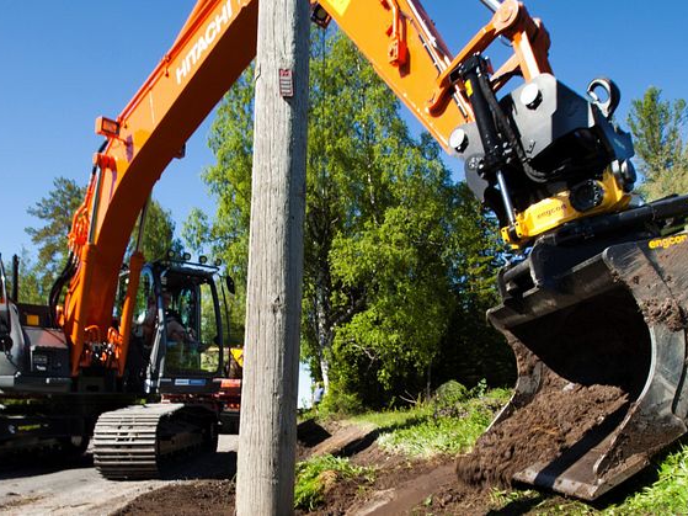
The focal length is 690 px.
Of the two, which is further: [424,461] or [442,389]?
[442,389]

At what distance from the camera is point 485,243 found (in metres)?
20.3

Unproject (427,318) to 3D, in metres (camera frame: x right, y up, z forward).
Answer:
(2.06, -1.49, 17.03)

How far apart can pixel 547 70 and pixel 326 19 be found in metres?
2.80

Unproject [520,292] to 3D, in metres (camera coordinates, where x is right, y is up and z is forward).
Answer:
(1.06, -0.21, 4.19)

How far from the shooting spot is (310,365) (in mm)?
20558

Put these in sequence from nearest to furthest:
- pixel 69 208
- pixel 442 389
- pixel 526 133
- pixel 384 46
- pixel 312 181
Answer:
pixel 526 133, pixel 384 46, pixel 442 389, pixel 312 181, pixel 69 208

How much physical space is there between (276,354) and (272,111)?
1143mm

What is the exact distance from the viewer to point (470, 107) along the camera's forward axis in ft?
15.3

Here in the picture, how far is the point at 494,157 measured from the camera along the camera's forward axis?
4.27 meters

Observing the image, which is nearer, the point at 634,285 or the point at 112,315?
the point at 634,285

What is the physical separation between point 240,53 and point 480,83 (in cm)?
362

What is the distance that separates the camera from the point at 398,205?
18344 millimetres

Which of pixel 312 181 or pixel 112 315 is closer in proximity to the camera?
pixel 112 315

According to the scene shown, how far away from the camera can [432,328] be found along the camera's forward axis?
1707 centimetres

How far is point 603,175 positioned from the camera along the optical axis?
13.0ft

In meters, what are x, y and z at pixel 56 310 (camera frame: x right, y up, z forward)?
(-3.75, -0.69, 8.86)

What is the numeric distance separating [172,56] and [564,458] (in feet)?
20.1

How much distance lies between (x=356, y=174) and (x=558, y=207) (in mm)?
14640

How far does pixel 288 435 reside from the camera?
3.04 metres

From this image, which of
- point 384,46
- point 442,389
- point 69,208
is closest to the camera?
point 384,46

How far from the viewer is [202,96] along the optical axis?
7.70m

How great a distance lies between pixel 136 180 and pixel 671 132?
2795 cm
